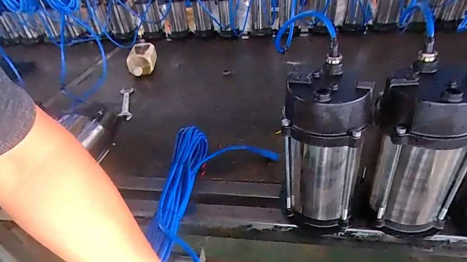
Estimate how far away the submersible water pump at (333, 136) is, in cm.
45.2
